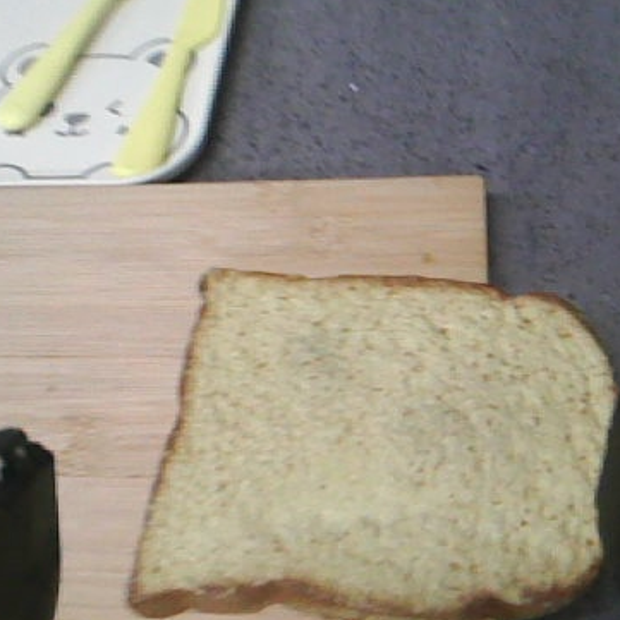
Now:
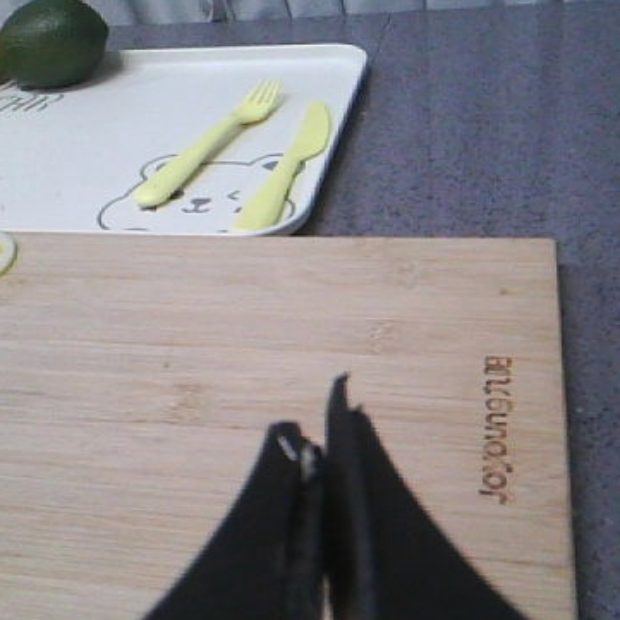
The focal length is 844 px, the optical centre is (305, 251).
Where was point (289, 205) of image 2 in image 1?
[181, 120]
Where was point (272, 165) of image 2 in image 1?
[158, 59]
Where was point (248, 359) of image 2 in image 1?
[144, 372]
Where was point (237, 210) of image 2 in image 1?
[121, 130]
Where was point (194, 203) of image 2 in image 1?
[70, 122]
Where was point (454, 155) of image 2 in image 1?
[368, 32]
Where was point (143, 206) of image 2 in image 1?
[9, 131]
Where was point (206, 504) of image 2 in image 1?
[110, 579]
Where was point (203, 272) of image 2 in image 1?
[85, 242]
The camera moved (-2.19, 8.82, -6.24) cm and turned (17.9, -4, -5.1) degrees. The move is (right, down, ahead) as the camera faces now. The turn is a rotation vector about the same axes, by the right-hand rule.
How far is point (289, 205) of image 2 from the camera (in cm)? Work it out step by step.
Match in image 1: (181, 120)
Lens distortion: small
Corrected for the turn = (181, 120) rotated by (-17.9, 4, 5.1) degrees = (241, 378)
Shift in y = 378 − 205 = 173 px
Pixels from centre = 378 − 251 = 127 px
Depth = (focal length × move down − pixels from centre × move ahead) / shift = (844 × 8.82 − 127 × (-6.24)) / 173 = (7444.08 − (-792.48)) / 173 = 8236.56 / 173 = 47.6 cm
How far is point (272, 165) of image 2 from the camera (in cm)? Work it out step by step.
Match in image 1: (158, 59)
Lens distortion: small
Corrected for the turn = (158, 59) rotated by (-17.9, 4, 5.1) degrees = (227, 317)
Shift in y = 317 − 165 = 152 px
Pixels from centre = 317 − 251 = 66 px
Depth = (focal length × move down − pixels from centre × move ahead) / shift = (844 × 8.82 − 66 × (-6.24)) / 152 = (7444.08 − (-411.84)) / 152 = 7855.92 / 152 = 51.7 cm
